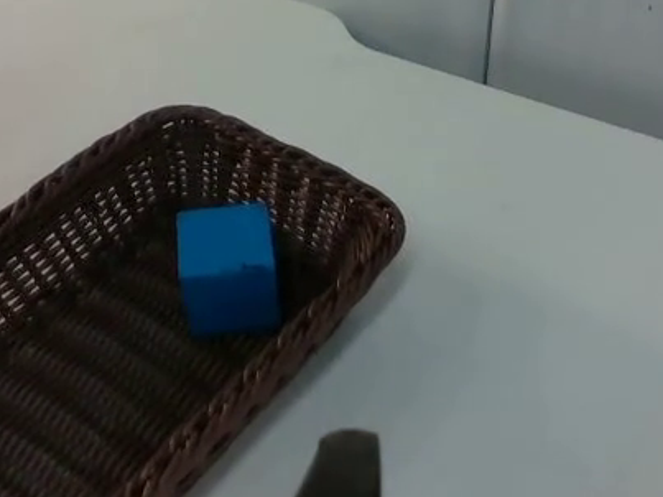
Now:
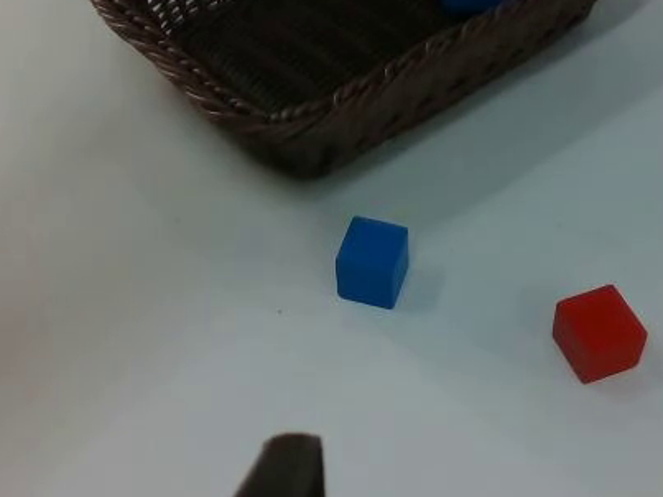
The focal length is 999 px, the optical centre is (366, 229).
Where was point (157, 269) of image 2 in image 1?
out of view
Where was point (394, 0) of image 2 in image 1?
[138, 329]
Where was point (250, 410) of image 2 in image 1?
out of view
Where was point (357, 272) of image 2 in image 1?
out of view
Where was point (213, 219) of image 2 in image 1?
out of view
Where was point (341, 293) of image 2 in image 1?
out of view
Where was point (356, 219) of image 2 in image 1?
out of view
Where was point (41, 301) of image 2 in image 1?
out of view
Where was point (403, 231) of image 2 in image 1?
out of view
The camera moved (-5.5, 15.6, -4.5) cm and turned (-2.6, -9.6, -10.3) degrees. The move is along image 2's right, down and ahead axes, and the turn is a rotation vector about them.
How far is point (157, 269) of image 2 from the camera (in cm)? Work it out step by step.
Same point in image 1: out of view, so can't triangulate
Estimated depth ≈ 49.5 cm
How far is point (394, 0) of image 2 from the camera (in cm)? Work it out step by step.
Same point in image 1: (138, 329)
Lens distortion: small
Corrected for the turn = (138, 329) rotated by (2.6, 9.6, 10.3) degrees = (299, 255)
Shift in y = 255 − 0 = 255 px
Pixels from centre = 255 − 229 = 26 px
Depth = (focal length × move down − pixels from centre × move ahead) ÷ shift = (999 × 15.6 − 26 × (-4.5)) ÷ 255 = (15584.4 − (-117)) ÷ 255 = 15701.4 ÷ 255 = 61.6 cm
